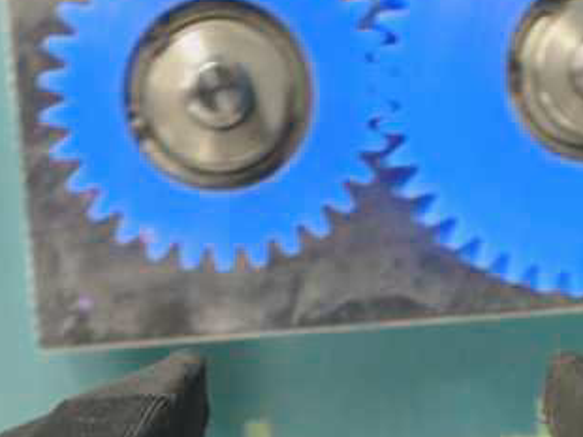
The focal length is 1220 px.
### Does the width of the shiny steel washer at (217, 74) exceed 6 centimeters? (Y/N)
N

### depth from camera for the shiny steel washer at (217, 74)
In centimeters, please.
About 21.0 centimeters from the camera.

